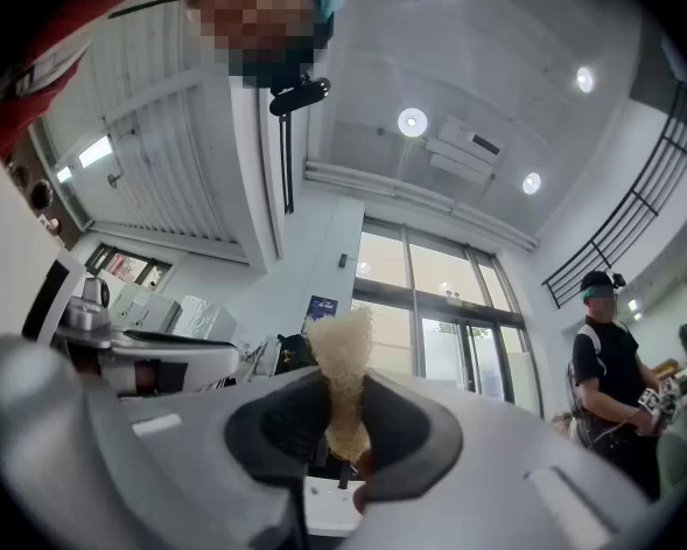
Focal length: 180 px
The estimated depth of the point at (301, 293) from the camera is 1.92 m.
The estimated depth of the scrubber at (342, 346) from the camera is 0.08 m.
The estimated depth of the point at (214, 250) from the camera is 2.03 m.
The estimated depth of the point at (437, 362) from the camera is 1.93 m.
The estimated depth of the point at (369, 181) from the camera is 3.20 m.
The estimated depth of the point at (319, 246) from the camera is 2.39 m.
